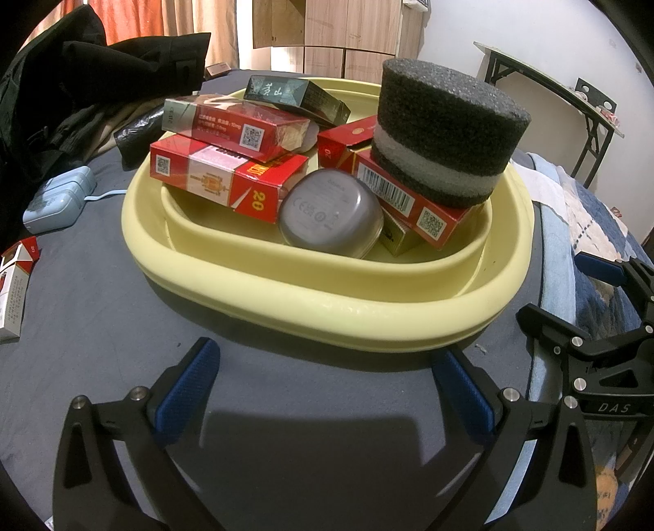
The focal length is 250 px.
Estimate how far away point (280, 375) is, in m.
0.10
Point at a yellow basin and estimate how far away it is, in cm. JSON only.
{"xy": [327, 302], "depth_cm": 8.1}
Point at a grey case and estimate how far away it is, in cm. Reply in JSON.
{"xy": [331, 215], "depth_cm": 10.7}
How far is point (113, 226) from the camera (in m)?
0.15
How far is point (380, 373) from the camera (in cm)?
10.3
